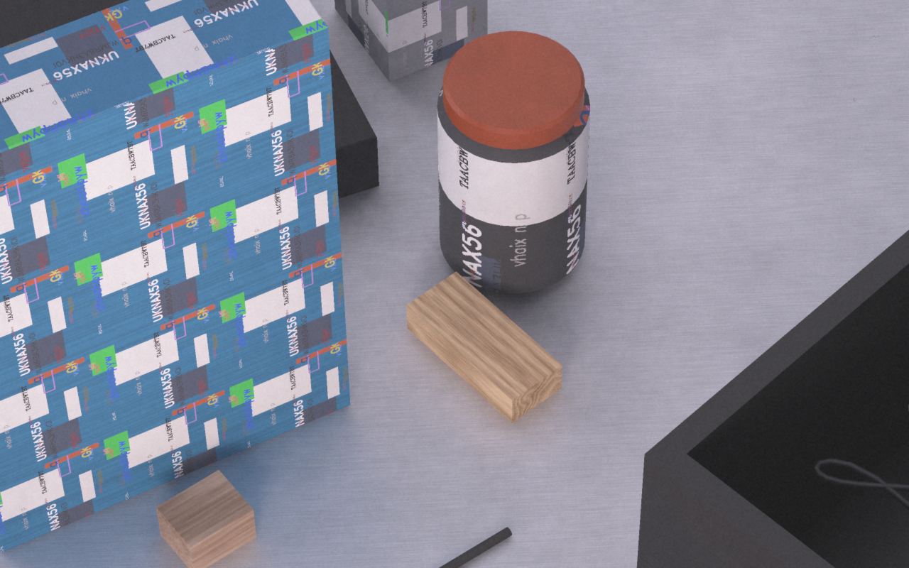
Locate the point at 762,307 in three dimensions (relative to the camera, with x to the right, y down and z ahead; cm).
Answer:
(16.5, 1.3, 161.2)

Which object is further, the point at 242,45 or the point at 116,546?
the point at 116,546

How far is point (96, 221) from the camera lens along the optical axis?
1.371 metres

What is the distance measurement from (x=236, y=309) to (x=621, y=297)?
246mm

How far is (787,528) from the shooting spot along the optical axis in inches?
58.82

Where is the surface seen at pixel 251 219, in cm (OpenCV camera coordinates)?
(-9.6, -3.1, 142.4)

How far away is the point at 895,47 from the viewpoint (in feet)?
5.686

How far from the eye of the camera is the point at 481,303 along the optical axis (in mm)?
1591

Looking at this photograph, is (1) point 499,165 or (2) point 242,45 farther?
(1) point 499,165

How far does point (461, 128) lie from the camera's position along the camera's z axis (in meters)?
1.533

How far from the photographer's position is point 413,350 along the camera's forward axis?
159.6cm

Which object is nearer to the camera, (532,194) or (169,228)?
(169,228)

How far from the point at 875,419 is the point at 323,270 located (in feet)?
0.931

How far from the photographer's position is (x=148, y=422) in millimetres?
1498

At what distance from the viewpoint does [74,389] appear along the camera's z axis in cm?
145.1

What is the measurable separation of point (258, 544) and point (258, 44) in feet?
0.964

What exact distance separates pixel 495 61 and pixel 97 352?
265 millimetres
